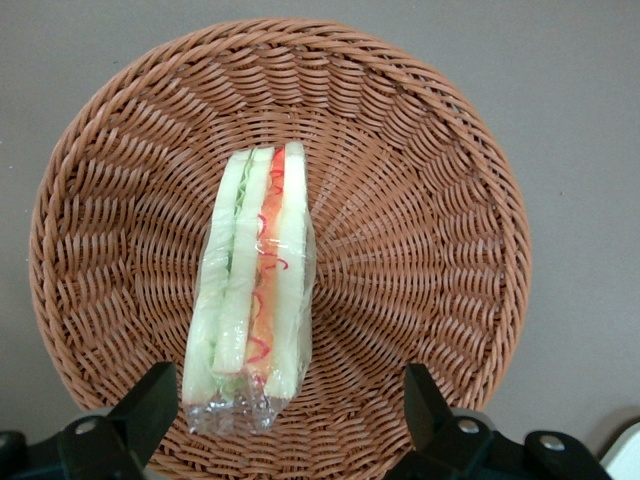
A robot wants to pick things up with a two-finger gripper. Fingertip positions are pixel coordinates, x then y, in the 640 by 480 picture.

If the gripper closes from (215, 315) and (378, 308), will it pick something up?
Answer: No

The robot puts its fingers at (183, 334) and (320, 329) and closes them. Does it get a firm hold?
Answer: Yes

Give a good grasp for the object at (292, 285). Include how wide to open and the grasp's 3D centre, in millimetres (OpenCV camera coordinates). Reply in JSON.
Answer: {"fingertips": [[167, 309], [332, 309]], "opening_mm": 78, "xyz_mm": [-34, 30, 183]}

